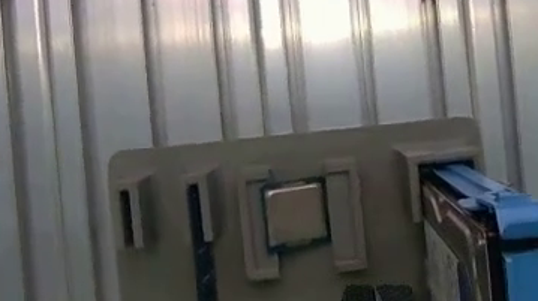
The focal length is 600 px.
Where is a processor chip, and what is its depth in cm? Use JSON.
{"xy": [297, 211], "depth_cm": 32.0}
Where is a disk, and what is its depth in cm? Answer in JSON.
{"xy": [498, 244], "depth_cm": 18.3}
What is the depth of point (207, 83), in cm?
33.9
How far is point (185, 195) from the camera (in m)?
0.303
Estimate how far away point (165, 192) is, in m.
0.327
